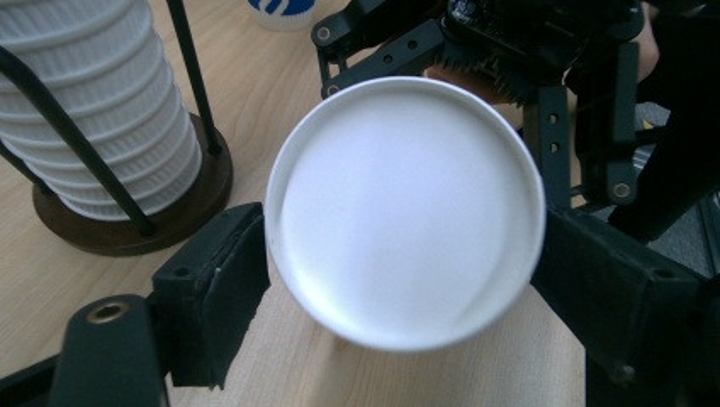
### From where this photo was taken, how far away is the spot at pixel (603, 234)?
[a] 4.4 centimeters
[b] 7.7 centimeters
b

### What's the distance from my viewpoint to the spot at pixel (506, 268)?
[a] 4.5 centimeters
[b] 2.5 centimeters
[c] 14.4 centimeters
[d] 8.1 centimeters
d

### How far back from the lens is the spot at pixel (92, 309)?
[a] 6.3 centimeters
[b] 3.0 centimeters
[c] 9.3 centimeters
[d] 4.3 centimeters
a

### How far from the camera would you say the spot at pixel (264, 192) is?
[a] 45.6 centimeters
[b] 23.5 centimeters
b

### Checking: how far is the spot at pixel (435, 304) from my camera right now?
[a] 17.8 centimeters
[b] 8.2 centimeters
b

